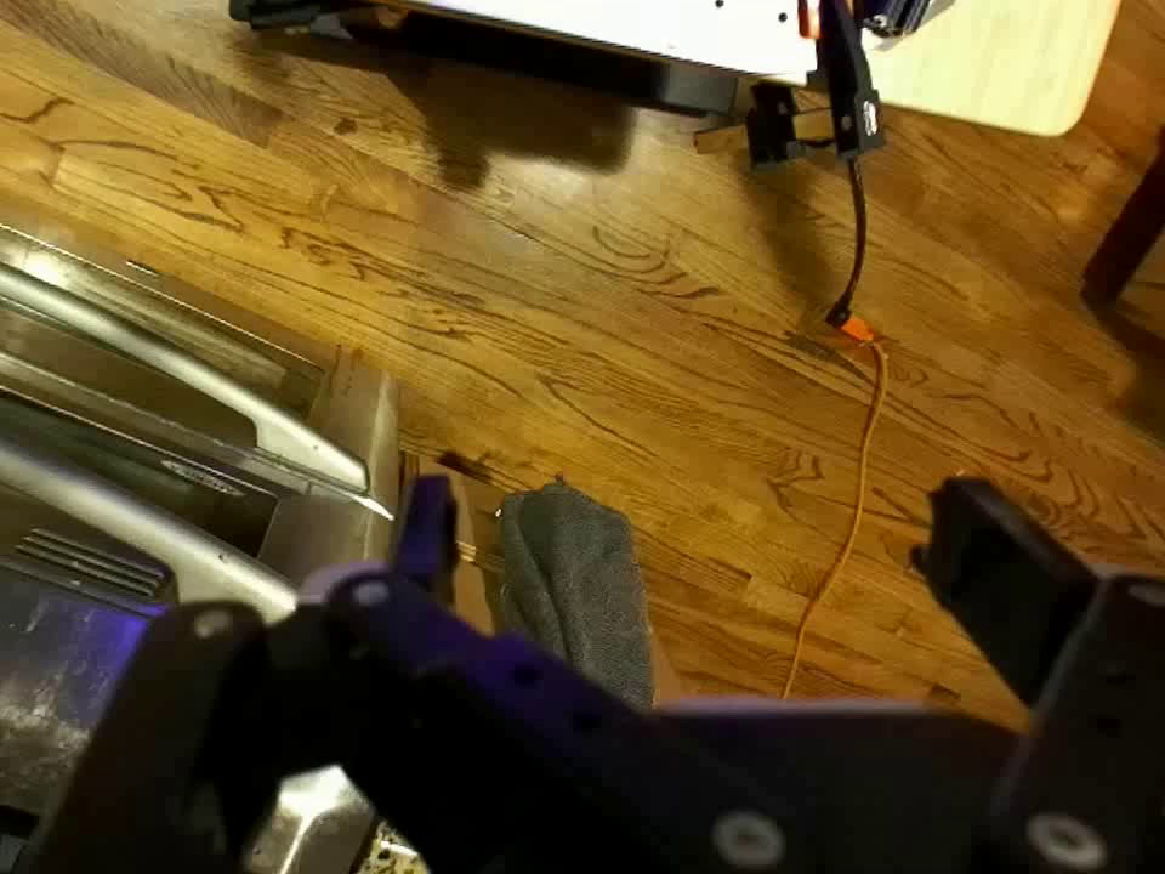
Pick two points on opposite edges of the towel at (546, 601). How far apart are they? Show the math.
Physical size: about 16.4 cm
Endpoints: (490, 610), (643, 588)
Size in the image = sqrt((643 - 490)^2 + (610 - 588)^2) = 155 px
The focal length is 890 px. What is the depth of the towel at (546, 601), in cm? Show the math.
Depth = focal length * physical size / size in the image = 890 * 16.4 / 155 = 94.2 cm
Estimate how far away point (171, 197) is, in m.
1.276
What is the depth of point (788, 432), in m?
1.513
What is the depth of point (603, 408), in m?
1.464
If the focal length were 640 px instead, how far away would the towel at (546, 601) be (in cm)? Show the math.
Depth = focal length * physical size / size in the image = 640 * 16.4 / 155 = 67.7 cm
